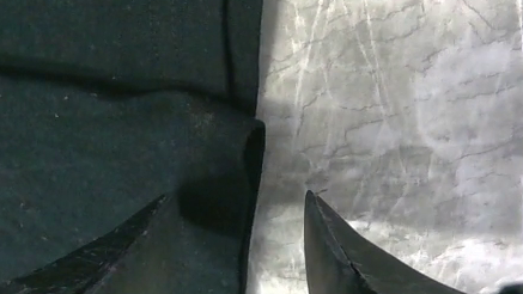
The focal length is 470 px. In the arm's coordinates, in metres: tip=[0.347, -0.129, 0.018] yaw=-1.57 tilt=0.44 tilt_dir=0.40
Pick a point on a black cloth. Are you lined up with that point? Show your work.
Black cloth: at (61, 12)
Going straight down, the gripper lands at: (239, 205)
Error right in the picture ≈ -0.051 m
Error up in the picture ≈ 0.058 m
Picture right, in the arm's axes = (cos(yaw), sin(yaw)) = (cos(-1.57), sin(-1.57)) = (0.001, -1.000)
Picture up, in the arm's axes = (-sin(yaw), cos(yaw)) = (1.000, 0.001)
Move = error right × picture right + error up × picture up = -0.051 × (0.001, -1.000) + 0.058 × (1.000, 0.001) = (0.058, 0.051) m
New position = tip + move = (0.347, -0.129) + (0.058, 0.051) = (0.405, -0.078) m
Distance to move = √(0.058² + 0.051²) = 0.077 m
Lined up (within 0.02 m)? 0.077 ≥ 0.02, so no
